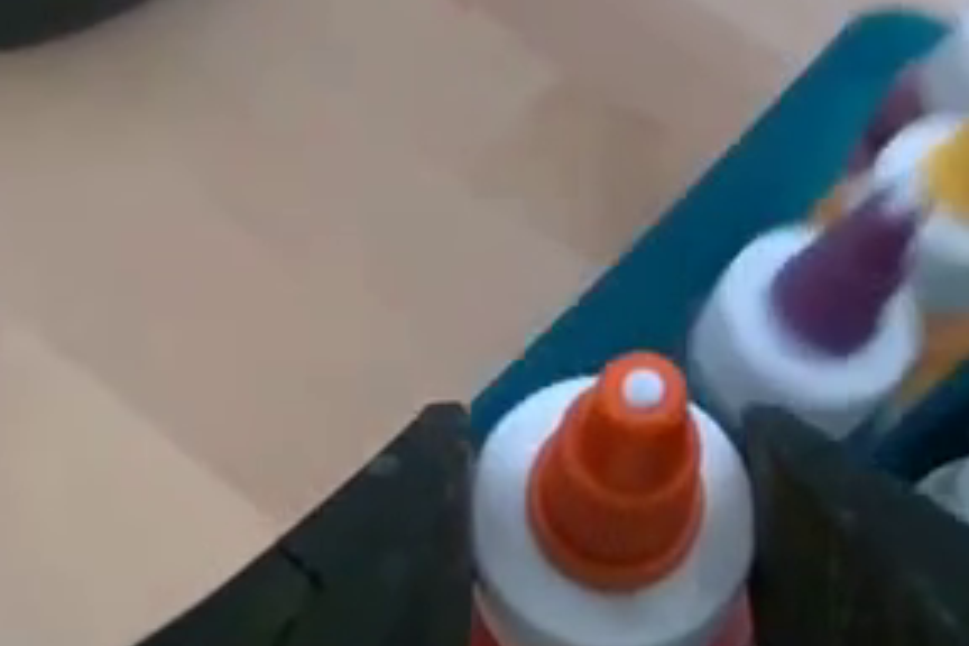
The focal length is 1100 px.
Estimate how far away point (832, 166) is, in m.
0.217
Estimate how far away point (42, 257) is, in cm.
24.0
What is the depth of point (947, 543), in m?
0.073
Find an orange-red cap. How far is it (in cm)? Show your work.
Position in the image: (617, 482)
Opposite edges: (533, 472), (698, 472)
Size in pixels = 698 - 533 = 165 px
True size ≈ 1.5 cm
Distance from the camera = focal length × true size / size in pixels = 1100 × 1.5 / 165 = 10.0 cm
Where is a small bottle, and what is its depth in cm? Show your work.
Position in the image: (805, 338)
Opposite edges: (698, 317), (916, 317)
Size in pixels = 916 - 698 = 218 px
True size ≈ 2.9 cm
Distance from the camera = focal length × true size / size in pixels = 1100 × 2.9 / 218 = 14.6 cm
